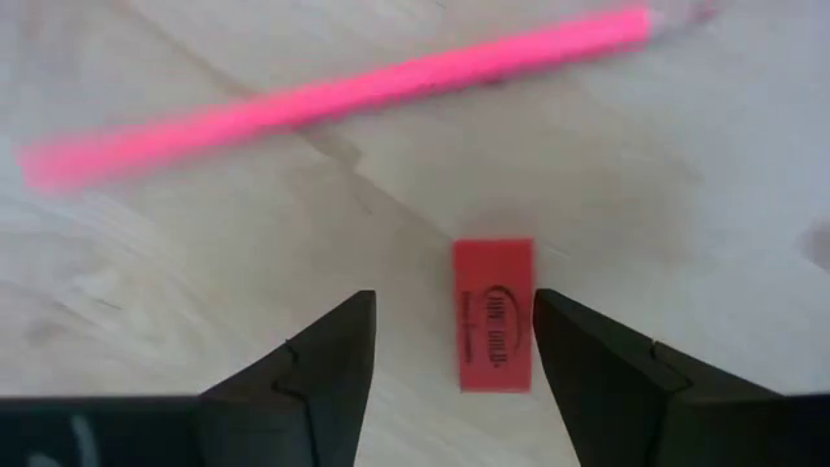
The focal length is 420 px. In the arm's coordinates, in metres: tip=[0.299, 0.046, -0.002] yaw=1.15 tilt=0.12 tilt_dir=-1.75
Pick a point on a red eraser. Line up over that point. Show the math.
Red eraser: at (493, 315)
Spot straight below the gripper: (457, 301)
Error right in the picture ≈ 0.010 m
Error up in the picture ≈ -0.003 m
Picture right, in the arm's axes = (cos(yaw), sin(yaw)) = (cos(1.15), sin(1.15)) = (0.408, 0.913)
Picture up, in the arm's axes = (-sin(yaw), cos(yaw)) = (-0.913, 0.408)
Move = error right × picture right + error up × picture up = 0.010 × (0.408, 0.913) + (-0.003) × (-0.913, 0.408) = (0.007, 0.008) m
New position = tip + move = (0.299, 0.046) + (0.007, 0.008) = (0.306, 0.054) m
Distance to move = √(0.007² + 0.008²) = 0.011 m
Lined up before moving (within 0.02 m)? 0.011 < 0.02, so yes
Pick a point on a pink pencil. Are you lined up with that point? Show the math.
Pink pencil: at (336, 90)
Spot straight below the gripper: (457, 301)
Error right in the picture ≈ -0.031 m
Error up in the picture ≈ 0.055 m
Picture right, in the arm's axes = (cos(yaw), sin(yaw)) = (cos(1.15), sin(1.15)) = (0.408, 0.913)
Picture up, in the arm's axes = (-sin(yaw), cos(yaw)) = (-0.913, 0.408)
Move = error right × picture right + error up × picture up = -0.031 × (0.408, 0.913) + 0.055 × (-0.913, 0.408) = (-0.063, -0.006) m
New position = tip + move = (0.299, 0.046) + (-0.063, -0.006) = (0.236, 0.040) m
Distance to move = √((-0.063)² + (-0.006)²) = 0.063 m
Lined up (within 0.02 m)? 0.063 ≥ 0.02, so no
